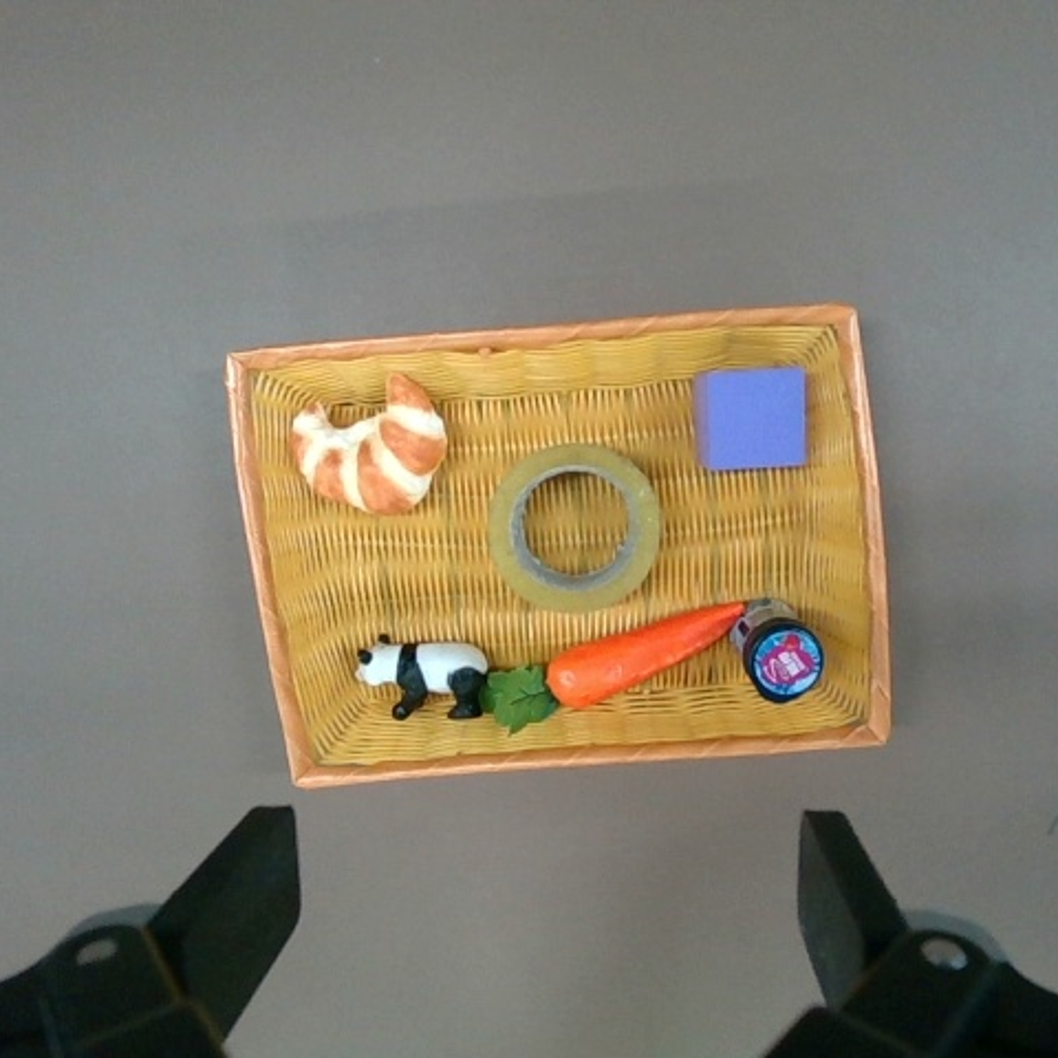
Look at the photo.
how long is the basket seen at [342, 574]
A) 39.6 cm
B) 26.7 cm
A) 39.6 cm
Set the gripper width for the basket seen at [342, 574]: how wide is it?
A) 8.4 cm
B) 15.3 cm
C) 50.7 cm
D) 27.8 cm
D) 27.8 cm
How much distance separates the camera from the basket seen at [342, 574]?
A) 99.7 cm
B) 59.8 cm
B) 59.8 cm
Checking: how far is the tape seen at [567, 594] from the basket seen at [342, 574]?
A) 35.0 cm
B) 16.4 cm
B) 16.4 cm
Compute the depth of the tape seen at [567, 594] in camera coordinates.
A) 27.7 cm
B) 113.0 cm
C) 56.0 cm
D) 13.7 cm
C) 56.0 cm
